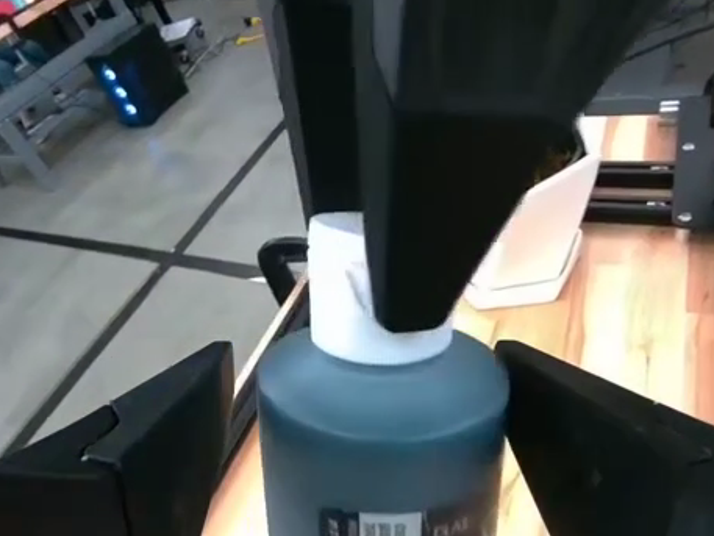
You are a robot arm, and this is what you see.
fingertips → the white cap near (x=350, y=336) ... 23 millimetres
